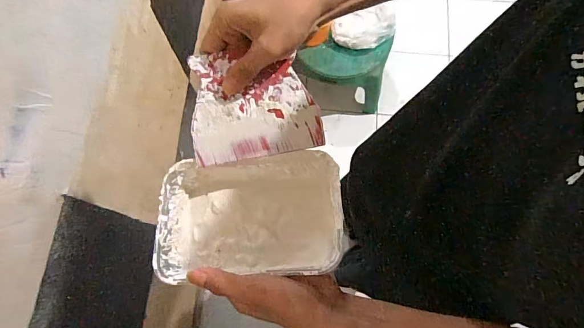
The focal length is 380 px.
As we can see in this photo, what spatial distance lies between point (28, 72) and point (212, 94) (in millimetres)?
223

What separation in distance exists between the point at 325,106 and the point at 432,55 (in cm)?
52.0

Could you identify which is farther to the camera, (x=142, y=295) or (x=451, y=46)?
(x=451, y=46)

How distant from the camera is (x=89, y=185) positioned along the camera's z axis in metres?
0.563

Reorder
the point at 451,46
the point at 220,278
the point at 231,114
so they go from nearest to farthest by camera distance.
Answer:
the point at 220,278 < the point at 231,114 < the point at 451,46

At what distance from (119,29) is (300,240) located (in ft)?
1.539

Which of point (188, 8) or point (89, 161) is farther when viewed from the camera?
point (188, 8)

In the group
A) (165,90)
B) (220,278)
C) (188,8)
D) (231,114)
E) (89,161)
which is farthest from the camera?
(188,8)

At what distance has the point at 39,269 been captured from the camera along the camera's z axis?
0.477m

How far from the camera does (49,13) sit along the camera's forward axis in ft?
1.433

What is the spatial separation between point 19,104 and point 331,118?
3.837 ft

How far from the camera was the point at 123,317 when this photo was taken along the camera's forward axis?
0.697 m

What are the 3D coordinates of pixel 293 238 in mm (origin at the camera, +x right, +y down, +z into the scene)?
(1, 73, 366)

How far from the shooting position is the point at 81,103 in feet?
1.727

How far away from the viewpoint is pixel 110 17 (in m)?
0.571

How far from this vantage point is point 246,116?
0.368 m

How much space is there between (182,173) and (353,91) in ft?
3.881

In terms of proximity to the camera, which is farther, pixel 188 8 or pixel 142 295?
pixel 188 8

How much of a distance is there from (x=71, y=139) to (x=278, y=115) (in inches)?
12.67

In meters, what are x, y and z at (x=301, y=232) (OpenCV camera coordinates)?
(0.009, 0.067, 0.366)

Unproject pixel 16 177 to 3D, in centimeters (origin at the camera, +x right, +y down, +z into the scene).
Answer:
(-30.8, 1.5, 42.1)

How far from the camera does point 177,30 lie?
108.5 cm

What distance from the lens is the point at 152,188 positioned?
769 mm
